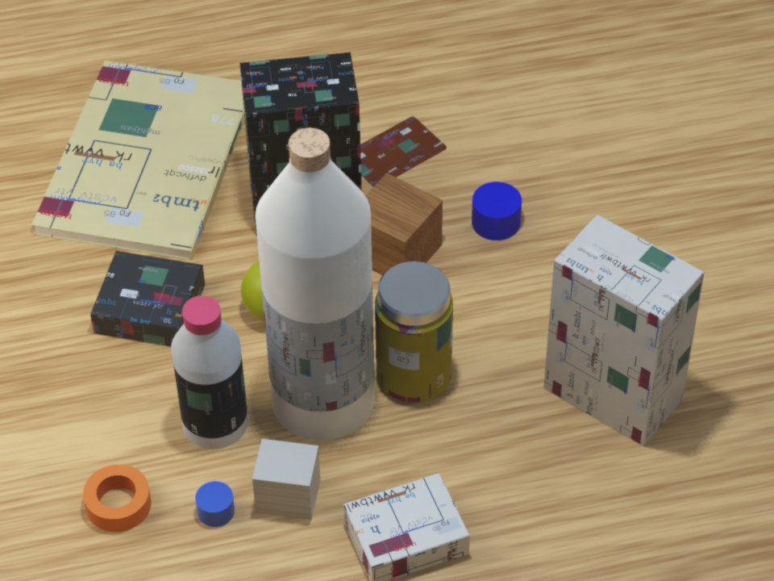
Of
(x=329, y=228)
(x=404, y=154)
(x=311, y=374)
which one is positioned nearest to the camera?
(x=329, y=228)

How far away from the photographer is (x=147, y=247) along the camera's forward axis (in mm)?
1837

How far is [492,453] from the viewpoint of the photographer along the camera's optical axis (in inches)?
66.73

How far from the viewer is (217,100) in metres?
1.946

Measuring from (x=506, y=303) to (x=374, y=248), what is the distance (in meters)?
0.126

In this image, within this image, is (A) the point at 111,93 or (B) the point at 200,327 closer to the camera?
(B) the point at 200,327

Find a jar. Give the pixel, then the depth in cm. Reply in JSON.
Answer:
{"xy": [414, 332], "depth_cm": 165.1}

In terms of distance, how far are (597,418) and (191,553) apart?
0.359 m

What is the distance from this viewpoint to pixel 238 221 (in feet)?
6.116

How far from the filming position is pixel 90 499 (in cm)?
164.6

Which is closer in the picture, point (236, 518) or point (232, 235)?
point (236, 518)

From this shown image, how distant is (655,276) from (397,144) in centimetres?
40.3

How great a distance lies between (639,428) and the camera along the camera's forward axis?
5.523ft

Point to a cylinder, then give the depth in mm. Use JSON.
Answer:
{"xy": [496, 211], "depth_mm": 1827}

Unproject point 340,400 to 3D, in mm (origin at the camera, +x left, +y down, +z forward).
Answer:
(38, 90, 1668)

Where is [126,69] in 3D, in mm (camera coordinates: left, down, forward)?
(252, -214, 1975)

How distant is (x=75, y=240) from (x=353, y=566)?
0.432 m

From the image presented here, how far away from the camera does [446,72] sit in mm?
1987

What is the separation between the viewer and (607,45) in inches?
79.11
